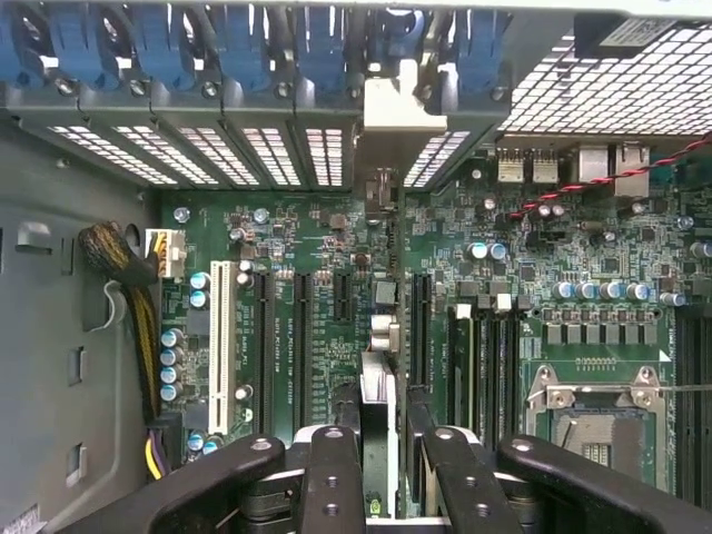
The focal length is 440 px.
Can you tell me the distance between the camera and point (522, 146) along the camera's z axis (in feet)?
0.69

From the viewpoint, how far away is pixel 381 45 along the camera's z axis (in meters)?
0.12

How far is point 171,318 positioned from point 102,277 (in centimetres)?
4.8

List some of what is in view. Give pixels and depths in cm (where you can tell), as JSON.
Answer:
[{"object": "gpu", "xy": [381, 335]}, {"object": "motherboard", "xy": [322, 245], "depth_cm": 23.1}]

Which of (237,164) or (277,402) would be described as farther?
(277,402)

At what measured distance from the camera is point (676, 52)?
4.98 inches

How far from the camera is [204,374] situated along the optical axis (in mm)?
227

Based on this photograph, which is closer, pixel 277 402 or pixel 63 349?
pixel 63 349

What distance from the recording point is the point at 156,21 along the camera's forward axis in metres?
0.10

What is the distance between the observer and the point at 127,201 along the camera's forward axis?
206 millimetres

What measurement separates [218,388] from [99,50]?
0.16m

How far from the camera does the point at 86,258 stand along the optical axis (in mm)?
175

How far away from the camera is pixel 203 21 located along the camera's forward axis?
0.359ft

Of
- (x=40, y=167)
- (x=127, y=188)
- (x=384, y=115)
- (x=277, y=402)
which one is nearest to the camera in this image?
(x=384, y=115)

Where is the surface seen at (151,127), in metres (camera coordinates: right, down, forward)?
(-0.064, -0.045, 0.136)

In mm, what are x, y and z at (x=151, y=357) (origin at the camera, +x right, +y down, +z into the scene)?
(-101, 43, 217)

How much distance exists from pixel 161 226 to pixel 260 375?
0.09 metres

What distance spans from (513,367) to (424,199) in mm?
100
